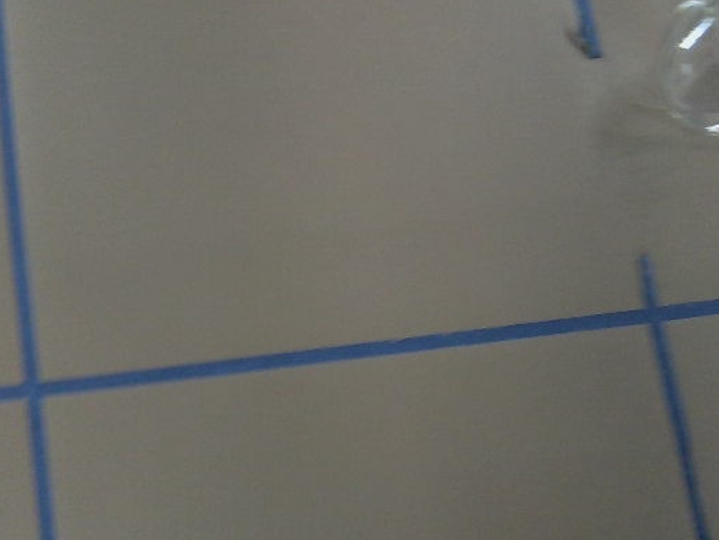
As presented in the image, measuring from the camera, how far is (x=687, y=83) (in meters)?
0.383

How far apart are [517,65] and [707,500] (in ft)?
0.910

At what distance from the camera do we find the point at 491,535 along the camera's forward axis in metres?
0.370

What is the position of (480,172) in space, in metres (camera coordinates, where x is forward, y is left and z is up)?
(0.383, -0.072, 0.058)

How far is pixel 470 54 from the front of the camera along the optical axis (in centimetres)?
38.8

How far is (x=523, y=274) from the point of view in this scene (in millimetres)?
379

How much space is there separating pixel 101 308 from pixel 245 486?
0.444ft

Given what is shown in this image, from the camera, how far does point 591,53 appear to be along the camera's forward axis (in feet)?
1.267

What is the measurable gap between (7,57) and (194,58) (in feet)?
0.375

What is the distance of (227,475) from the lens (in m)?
0.374

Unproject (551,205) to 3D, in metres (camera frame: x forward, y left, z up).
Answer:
(0.381, -0.114, 0.038)

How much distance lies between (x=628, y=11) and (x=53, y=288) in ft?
1.255

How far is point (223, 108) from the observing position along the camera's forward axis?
0.389 metres

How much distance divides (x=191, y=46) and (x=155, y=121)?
0.051 meters

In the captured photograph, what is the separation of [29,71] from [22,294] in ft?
0.445

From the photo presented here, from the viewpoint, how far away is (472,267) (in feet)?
1.245

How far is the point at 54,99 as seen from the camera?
0.390 metres

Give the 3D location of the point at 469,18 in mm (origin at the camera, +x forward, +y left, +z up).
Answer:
(390, -67, 152)
